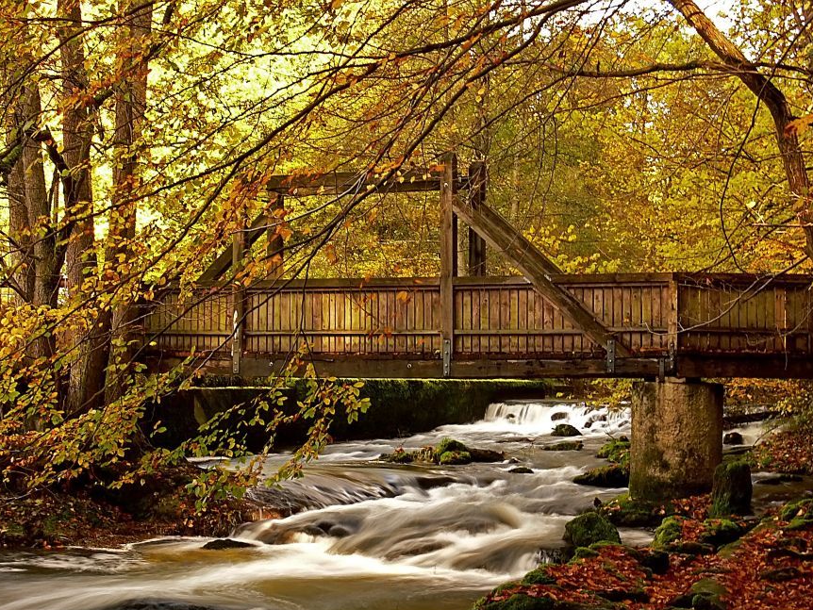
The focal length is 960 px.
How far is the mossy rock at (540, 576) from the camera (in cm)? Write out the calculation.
Opposite edges: (521, 579), (556, 580)
Real size ≈ 31.0 cm
Size in pixels = √((556 - 521)² + (580 - 579)²) = 35 px
Distance from the camera = focal length · real size / size in pixels = 960 · 31.0 / 35 = 850.3 cm
